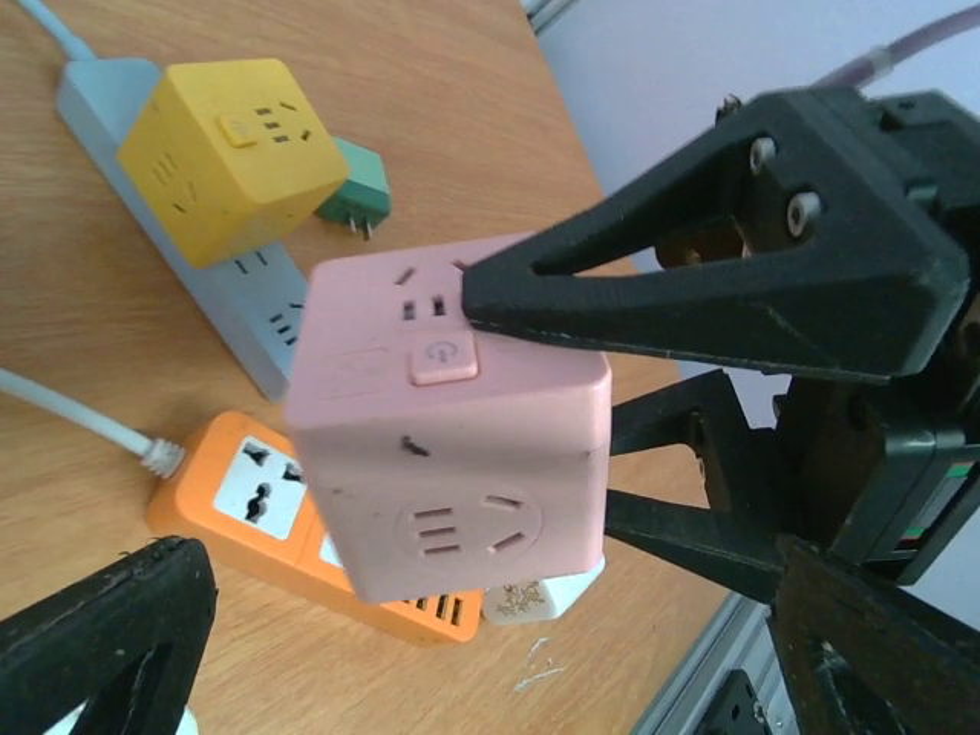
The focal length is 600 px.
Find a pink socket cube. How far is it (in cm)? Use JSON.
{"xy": [450, 443], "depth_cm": 10.6}
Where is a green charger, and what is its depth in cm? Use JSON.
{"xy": [359, 205], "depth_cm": 35.6}
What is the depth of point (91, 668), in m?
0.068
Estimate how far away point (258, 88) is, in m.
0.243
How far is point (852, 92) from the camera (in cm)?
12.2
